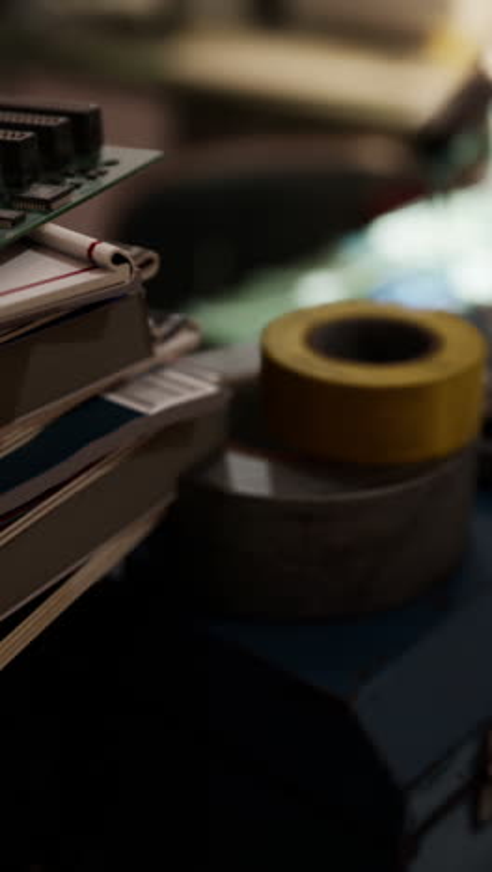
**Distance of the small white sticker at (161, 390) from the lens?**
About 84.9cm from the camera.

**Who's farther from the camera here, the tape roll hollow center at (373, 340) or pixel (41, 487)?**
The more distant is the tape roll hollow center at (373, 340).

